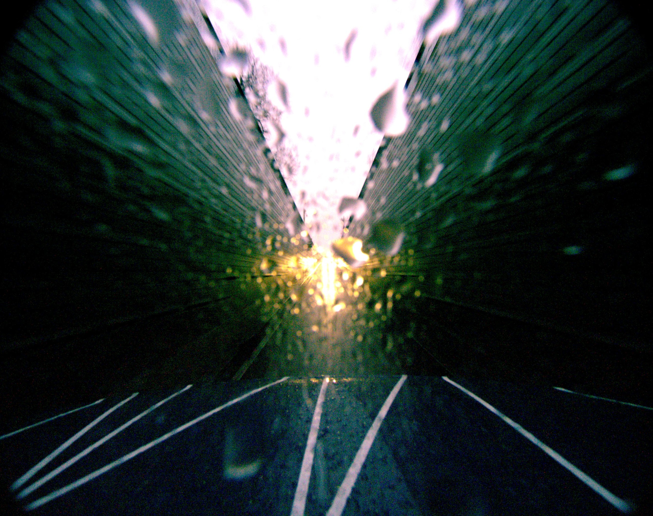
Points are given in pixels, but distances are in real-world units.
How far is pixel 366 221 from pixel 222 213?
9.62 meters

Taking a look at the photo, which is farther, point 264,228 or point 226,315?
point 264,228

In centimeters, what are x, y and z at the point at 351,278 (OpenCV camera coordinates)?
(168, 127, 1602)

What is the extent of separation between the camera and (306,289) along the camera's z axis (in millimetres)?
12265

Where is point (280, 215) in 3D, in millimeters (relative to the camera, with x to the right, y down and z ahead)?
(-2536, -2410, 12239)

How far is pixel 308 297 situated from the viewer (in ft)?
31.8

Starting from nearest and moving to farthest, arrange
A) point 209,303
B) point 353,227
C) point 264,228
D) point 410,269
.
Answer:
1. point 209,303
2. point 410,269
3. point 264,228
4. point 353,227

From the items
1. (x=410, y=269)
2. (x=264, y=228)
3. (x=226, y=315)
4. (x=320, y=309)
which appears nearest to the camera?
(x=226, y=315)

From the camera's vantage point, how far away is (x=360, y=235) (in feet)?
53.8

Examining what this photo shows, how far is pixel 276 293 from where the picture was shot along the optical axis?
10934mm

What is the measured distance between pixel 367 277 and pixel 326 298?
5.13 metres

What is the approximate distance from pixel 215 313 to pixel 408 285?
5085 millimetres

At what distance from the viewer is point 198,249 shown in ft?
14.8

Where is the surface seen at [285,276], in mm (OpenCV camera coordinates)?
(-2588, 970, 14038)

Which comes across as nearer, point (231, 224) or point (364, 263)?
point (231, 224)

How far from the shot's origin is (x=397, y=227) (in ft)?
25.1

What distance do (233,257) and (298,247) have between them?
540 inches

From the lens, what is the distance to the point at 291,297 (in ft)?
32.1

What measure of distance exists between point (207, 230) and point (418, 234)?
493 cm

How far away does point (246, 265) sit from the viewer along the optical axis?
7212mm

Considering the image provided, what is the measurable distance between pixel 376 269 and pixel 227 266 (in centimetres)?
709

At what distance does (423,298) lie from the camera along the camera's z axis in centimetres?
564

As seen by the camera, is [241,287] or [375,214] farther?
[375,214]
